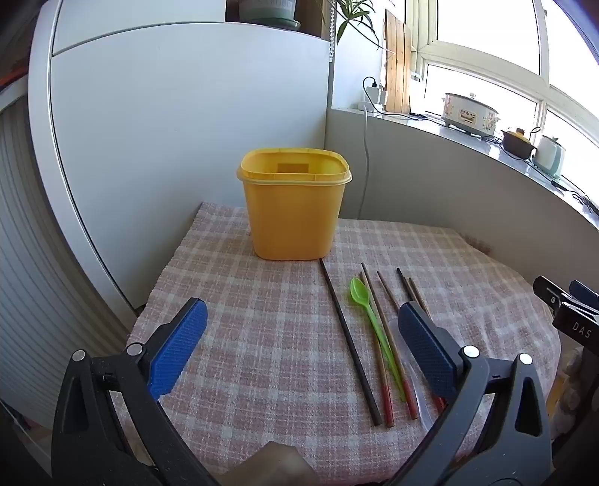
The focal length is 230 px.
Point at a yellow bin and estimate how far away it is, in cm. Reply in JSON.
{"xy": [294, 188], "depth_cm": 25.8}
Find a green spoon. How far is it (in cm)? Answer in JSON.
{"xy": [358, 291], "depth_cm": 28.5}
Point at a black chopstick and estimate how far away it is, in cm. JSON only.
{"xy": [373, 409], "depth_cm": 16.9}
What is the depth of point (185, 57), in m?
0.256
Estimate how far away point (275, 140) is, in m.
0.493
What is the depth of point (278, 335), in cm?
24.2
